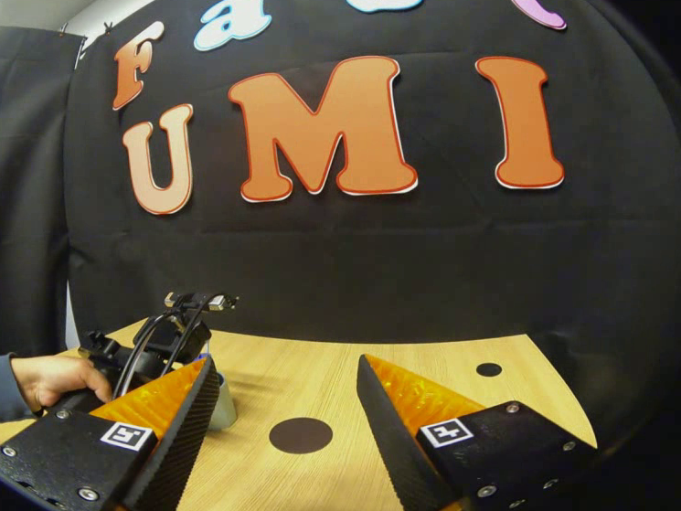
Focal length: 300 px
[INFO] real distance pixel (231, 277) to pixel (368, 151): 0.452 metres
[INFO] pixel (518, 261) depth value: 0.505 metres
[INFO] farther one between pixel (368, 151) and pixel (335, 300): pixel (335, 300)
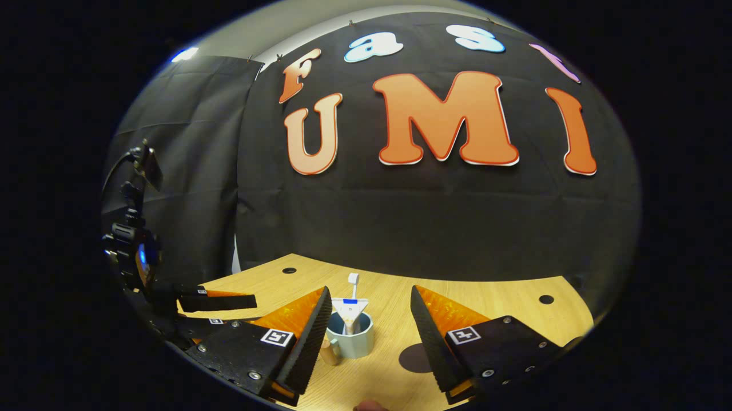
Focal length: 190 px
[INFO] real distance pixel (429, 114) to pixel (359, 91): 0.245 metres
[INFO] pixel (429, 114) depth value: 0.378 metres
[INFO] farther one between pixel (359, 91) and pixel (458, 149): pixel (359, 91)
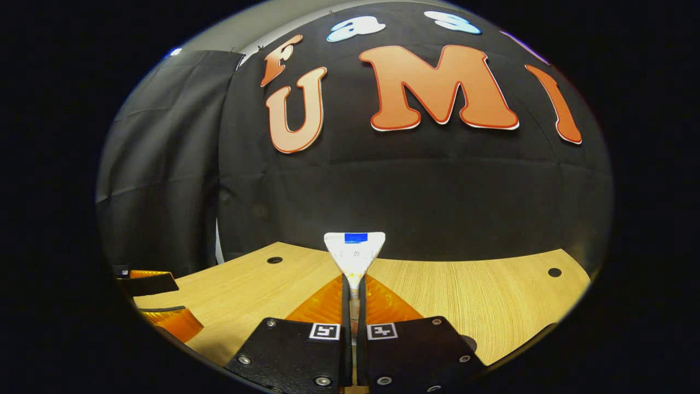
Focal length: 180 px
[INFO] real distance pixel (391, 294) to pixel (244, 156): 0.734 metres
[INFO] pixel (293, 151) depth value: 0.512 metres
[INFO] farther one between pixel (244, 156) and pixel (353, 209): pixel (244, 156)
